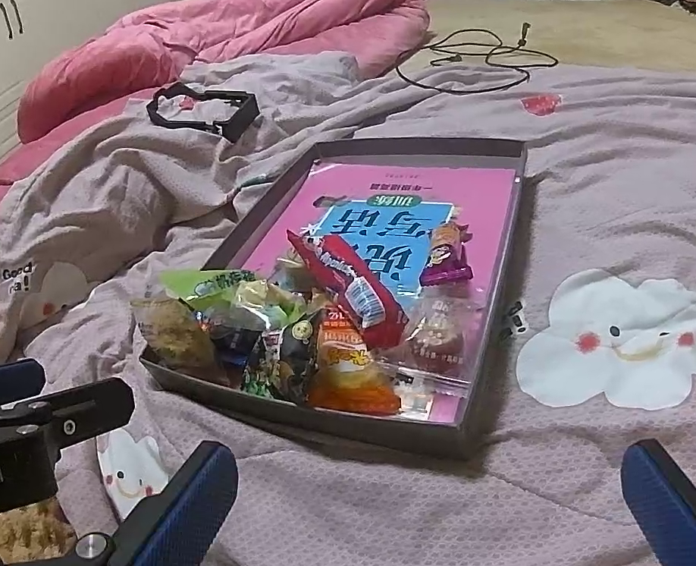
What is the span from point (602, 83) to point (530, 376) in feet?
1.813

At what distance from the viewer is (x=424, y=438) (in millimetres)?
220

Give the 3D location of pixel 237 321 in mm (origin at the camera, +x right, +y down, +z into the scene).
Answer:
(-69, 23, 284)

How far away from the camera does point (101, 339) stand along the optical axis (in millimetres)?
380

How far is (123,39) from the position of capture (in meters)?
0.788

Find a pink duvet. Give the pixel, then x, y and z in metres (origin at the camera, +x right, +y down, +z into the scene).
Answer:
[226,36], at (-0.301, -0.562, 0.945)

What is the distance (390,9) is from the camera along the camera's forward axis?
992mm

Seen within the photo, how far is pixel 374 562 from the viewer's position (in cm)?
20.5

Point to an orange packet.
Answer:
(351, 375)

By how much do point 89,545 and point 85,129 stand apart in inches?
25.37

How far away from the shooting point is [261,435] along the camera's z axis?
260 mm

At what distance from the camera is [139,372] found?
1.069ft

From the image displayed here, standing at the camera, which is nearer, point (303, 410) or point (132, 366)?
point (303, 410)

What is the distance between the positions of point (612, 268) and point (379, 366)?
0.171 metres

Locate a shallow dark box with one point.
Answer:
(499, 265)

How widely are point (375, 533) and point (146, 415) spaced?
18.8 centimetres

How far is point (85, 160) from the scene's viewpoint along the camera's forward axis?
0.480m

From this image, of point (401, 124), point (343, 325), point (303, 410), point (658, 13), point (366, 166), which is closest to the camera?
point (303, 410)

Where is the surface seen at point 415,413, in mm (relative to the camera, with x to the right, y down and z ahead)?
(36, 72, 248)

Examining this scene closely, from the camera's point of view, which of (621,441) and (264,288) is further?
(264,288)
